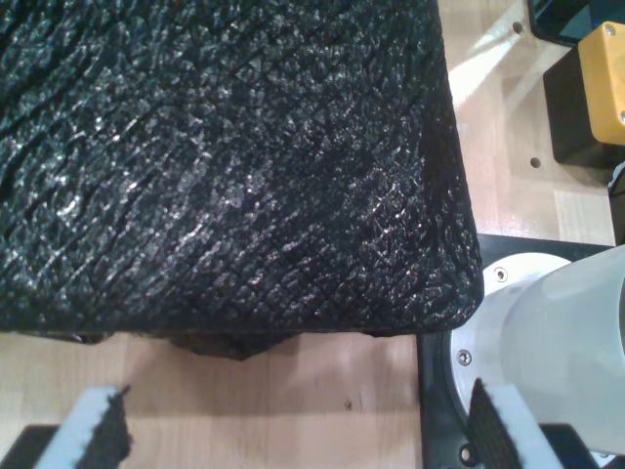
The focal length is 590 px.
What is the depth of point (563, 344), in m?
0.258
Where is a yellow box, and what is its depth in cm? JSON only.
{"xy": [604, 84], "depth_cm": 34.7}
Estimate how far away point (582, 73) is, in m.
0.364
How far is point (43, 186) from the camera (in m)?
0.198
